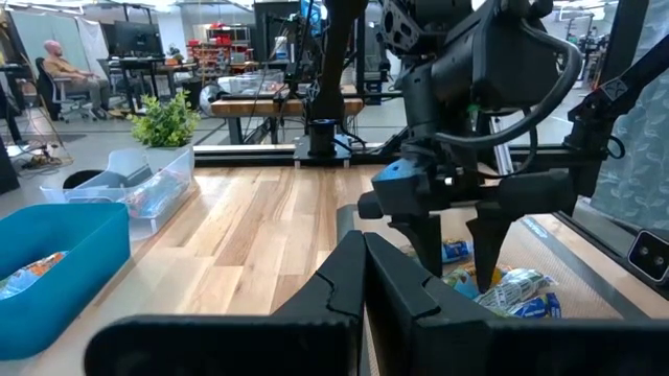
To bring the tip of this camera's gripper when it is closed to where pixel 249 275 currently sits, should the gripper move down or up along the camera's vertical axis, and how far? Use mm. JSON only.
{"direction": "down", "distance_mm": 80}

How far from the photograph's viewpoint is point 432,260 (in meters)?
0.34

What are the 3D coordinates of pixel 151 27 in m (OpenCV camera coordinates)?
(-2.132, -1.875, 3.833)

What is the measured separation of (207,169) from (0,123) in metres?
3.81

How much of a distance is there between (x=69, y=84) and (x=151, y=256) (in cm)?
431.0

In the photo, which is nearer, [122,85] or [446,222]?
[446,222]

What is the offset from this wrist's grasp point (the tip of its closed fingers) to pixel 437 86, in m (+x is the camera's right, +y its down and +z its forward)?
(0.073, -0.106, 0.169)

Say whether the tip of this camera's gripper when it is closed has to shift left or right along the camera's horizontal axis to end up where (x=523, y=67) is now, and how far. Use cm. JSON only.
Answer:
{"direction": "right", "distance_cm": 11.7}

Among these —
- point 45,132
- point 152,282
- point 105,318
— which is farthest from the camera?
point 45,132

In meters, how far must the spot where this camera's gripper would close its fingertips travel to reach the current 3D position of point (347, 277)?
0.04

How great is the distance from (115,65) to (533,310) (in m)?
4.60

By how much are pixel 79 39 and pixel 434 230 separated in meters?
4.93

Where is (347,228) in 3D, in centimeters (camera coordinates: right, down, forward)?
(1.5, 5.4, 49.9)

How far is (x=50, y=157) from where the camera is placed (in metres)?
2.82

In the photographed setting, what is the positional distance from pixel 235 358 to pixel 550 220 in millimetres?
572

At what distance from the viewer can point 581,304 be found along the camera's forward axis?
0.34 m

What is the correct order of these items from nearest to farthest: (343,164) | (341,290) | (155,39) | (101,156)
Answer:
(341,290) < (343,164) < (101,156) < (155,39)

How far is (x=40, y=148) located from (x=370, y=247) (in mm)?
3963

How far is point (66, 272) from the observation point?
313mm

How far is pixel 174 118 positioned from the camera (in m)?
0.62

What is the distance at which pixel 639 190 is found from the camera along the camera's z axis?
1.52 meters

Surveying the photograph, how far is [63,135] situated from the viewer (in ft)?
11.69

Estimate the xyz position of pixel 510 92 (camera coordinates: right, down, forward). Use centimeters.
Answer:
(11.6, -6.6, 22.5)

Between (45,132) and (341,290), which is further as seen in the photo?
(45,132)

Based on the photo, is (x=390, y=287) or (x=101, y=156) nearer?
(x=390, y=287)

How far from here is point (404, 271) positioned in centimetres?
7.6

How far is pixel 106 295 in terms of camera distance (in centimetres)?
36.4
